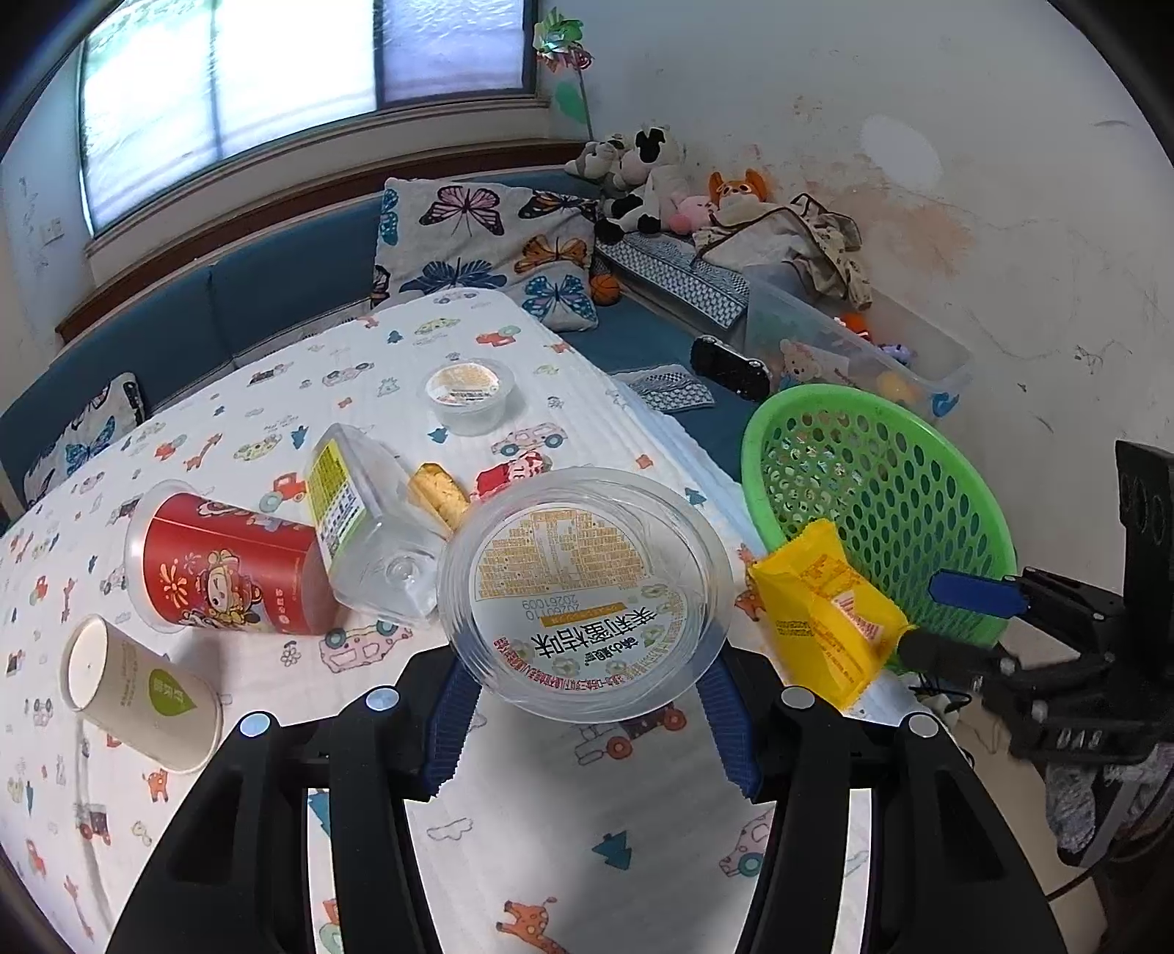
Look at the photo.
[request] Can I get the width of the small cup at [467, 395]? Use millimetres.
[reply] 58 millimetres
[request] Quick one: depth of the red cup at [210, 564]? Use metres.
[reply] 0.160 metres
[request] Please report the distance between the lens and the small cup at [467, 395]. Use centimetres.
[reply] 30.2 centimetres
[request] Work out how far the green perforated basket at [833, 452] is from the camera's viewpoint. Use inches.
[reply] 15.8 inches
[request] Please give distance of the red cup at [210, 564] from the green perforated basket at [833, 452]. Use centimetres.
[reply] 49.7 centimetres
